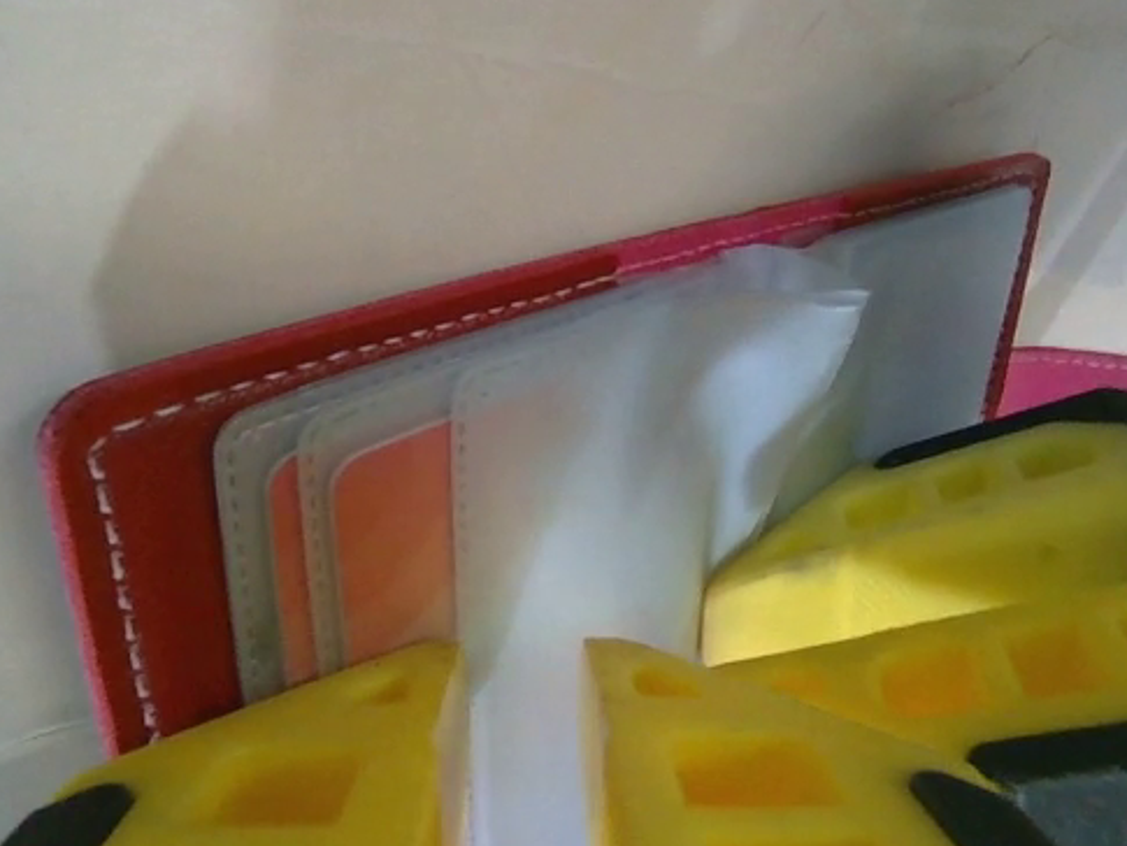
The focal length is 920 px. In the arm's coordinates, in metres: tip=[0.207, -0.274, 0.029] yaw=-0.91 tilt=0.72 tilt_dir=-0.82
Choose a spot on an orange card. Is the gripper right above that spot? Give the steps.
Orange card: at (398, 542)
Going straight down, the gripper lands at: (482, 656)
Gap right in the image: about -0.009 m
Gap up in the image: about 0.019 m
Image right, in the arm's axes = (cos(yaw), sin(yaw)) = (cos(-0.91), sin(-0.91)) = (0.614, -0.790)
Image up, in the arm's axes = (-sin(yaw), cos(yaw)) = (0.790, 0.614)
Move = gap right * image right + gap up * image up = -0.009 * (0.614, -0.790) + 0.019 * (0.790, 0.614) = (0.009, 0.019) m
New position = tip + move = (0.207, -0.274) + (0.009, 0.019) = (0.216, -0.255) m
Distance to move = sqrt(0.009^2 + 0.019^2) = 0.021 m
Lined up (within 0.02 m)? 0.021 >= 0.02, so no
